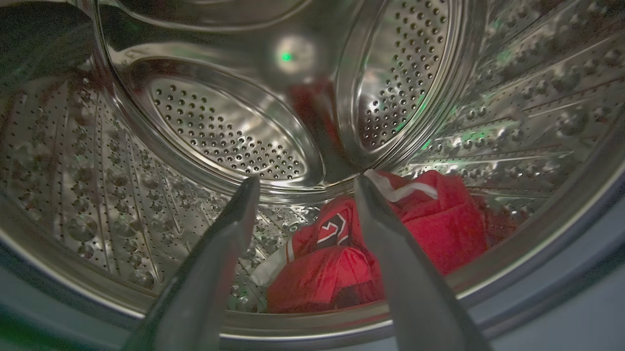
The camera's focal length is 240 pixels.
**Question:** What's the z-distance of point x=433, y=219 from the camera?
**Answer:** 26.3 centimeters

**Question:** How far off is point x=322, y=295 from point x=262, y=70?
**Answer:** 29.7 centimeters

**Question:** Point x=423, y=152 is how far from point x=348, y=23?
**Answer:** 23.2 centimeters

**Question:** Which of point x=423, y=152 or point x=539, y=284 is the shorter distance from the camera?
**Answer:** point x=539, y=284

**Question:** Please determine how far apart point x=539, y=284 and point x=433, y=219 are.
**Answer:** 11.9 centimeters

